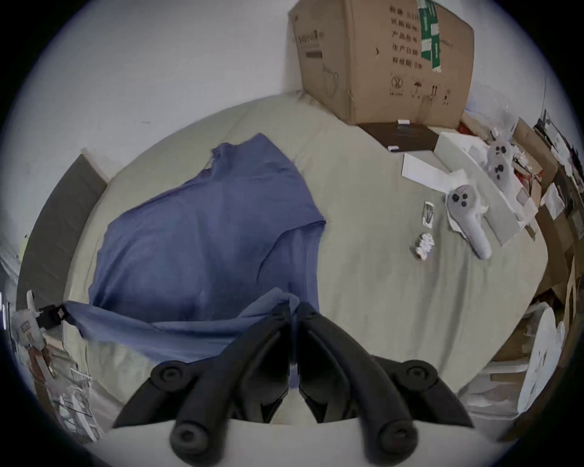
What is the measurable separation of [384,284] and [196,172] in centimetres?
46.9

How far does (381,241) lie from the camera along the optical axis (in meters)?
0.215

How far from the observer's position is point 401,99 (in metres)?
0.330

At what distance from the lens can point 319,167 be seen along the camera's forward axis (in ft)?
1.026

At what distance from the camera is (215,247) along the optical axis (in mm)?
235

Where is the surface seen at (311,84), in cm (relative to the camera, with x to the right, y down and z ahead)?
(8.6, -66.6, 57.6)

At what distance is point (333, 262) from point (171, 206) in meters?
0.350

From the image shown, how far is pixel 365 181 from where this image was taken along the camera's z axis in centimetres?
27.7

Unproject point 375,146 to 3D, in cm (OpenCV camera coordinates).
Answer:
(19.1, -19.9, 33.3)

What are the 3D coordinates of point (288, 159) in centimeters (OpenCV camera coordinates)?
(-0.6, -15.2, 33.3)

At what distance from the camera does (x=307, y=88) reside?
64.1 centimetres

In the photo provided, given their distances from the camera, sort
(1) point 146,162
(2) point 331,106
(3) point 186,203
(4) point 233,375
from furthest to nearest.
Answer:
(1) point 146,162 > (2) point 331,106 > (3) point 186,203 > (4) point 233,375

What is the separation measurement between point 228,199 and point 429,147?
498 millimetres

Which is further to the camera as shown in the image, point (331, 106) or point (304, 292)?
point (331, 106)

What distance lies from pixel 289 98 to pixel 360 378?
0.886 m

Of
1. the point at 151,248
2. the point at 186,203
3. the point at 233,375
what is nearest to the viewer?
the point at 233,375

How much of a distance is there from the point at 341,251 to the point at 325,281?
0.152 feet

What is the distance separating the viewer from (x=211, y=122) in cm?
63.6

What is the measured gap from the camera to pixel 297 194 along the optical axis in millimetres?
278

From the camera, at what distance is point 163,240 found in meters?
0.268

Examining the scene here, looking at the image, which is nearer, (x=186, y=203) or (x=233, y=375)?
(x=233, y=375)

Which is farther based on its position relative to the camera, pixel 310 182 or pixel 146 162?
pixel 146 162

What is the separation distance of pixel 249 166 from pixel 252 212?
0.131 meters
